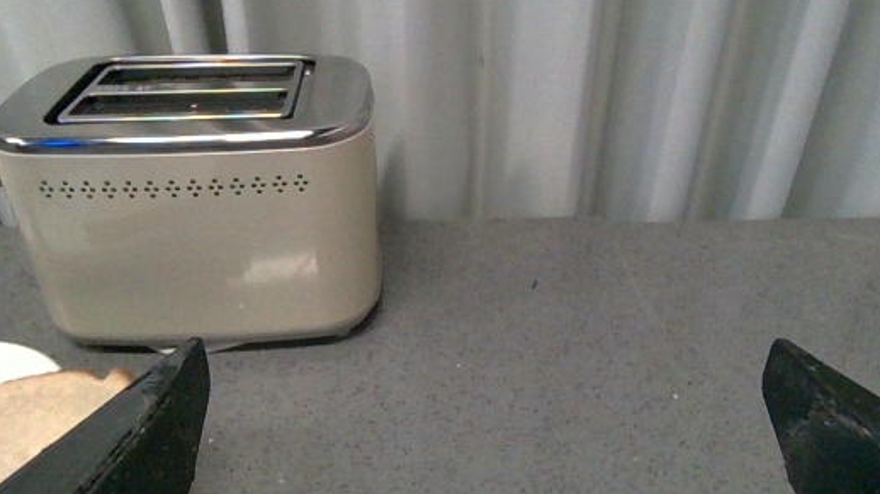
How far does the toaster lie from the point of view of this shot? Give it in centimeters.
43.5 centimetres
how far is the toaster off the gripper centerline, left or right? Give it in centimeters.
left: 15.7 centimetres
